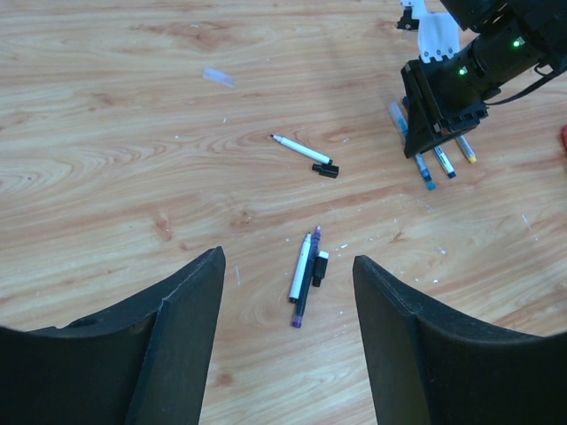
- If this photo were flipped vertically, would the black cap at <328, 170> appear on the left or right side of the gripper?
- Right
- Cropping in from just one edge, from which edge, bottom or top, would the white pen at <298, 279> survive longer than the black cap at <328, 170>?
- Top
